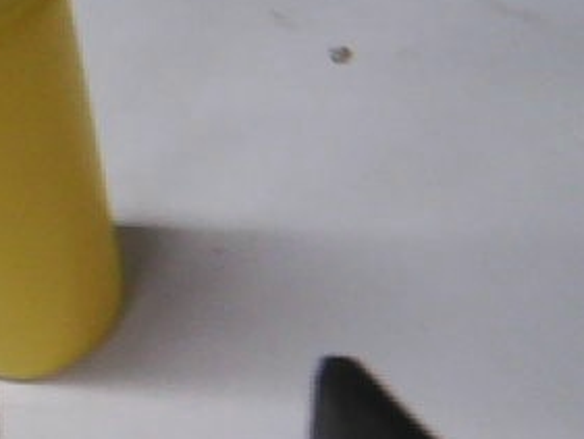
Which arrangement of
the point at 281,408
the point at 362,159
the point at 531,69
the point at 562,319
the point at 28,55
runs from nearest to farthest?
the point at 28,55 < the point at 281,408 < the point at 562,319 < the point at 362,159 < the point at 531,69

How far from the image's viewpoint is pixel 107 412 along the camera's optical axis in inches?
12.57

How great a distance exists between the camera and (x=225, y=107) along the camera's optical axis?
0.403m

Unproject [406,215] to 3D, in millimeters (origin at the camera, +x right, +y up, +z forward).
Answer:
(40, 2, 374)

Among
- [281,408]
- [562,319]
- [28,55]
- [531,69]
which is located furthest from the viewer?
[531,69]

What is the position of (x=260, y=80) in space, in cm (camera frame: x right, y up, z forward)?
(-1.2, 5.6, 41.3)

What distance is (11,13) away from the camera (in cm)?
21.5

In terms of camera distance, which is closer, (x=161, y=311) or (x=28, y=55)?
(x=28, y=55)

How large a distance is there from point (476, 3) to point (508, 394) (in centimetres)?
18.3

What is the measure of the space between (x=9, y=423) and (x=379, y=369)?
4.63 inches

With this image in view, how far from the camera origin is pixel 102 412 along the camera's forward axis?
0.319 meters

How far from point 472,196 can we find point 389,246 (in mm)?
38

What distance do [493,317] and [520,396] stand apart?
0.028 m

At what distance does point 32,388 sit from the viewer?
322mm

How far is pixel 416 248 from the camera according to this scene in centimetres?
36.5

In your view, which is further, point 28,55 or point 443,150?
point 443,150

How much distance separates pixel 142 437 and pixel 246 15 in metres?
0.198

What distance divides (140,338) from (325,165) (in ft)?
0.327

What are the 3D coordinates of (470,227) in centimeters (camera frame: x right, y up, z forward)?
(6.2, -0.3, 37.2)

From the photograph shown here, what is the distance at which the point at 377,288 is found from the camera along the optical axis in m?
0.354

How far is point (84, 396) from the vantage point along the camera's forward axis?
322 mm

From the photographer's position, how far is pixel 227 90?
0.408m

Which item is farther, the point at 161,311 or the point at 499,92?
the point at 499,92
